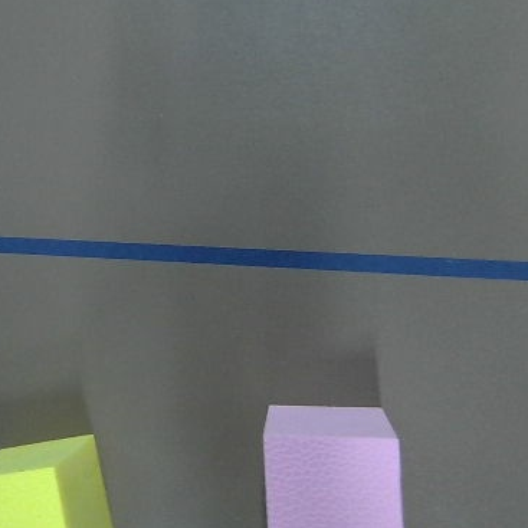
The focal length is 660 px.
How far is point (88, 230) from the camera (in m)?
0.401
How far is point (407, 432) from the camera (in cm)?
36.0
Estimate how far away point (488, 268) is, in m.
0.357
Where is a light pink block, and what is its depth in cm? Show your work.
Pixel: (333, 458)
Edge pixels: (265, 475), (399, 475)
Size in the image = 399 - 265 = 134 px
True size ~ 6.0 cm
Depth = focal length * true size / size in the image = 660 * 6.0 / 134 = 29.6 cm
